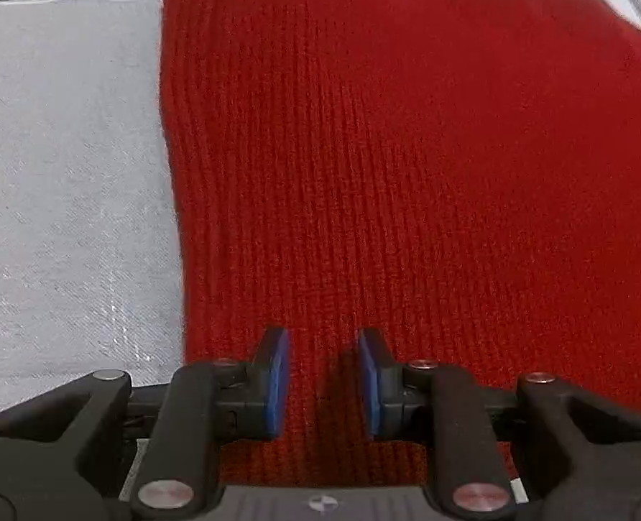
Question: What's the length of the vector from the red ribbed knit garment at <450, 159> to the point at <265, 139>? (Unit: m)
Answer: ~0.084 m.

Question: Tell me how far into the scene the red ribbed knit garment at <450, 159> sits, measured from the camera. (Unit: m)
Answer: ~0.233 m.

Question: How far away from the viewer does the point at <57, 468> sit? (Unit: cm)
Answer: ~6.4 cm.

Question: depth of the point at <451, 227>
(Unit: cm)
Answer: ~22.2 cm.

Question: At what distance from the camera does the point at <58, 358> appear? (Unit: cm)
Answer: ~19.3 cm.

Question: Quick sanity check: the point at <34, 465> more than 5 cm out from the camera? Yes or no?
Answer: Yes.

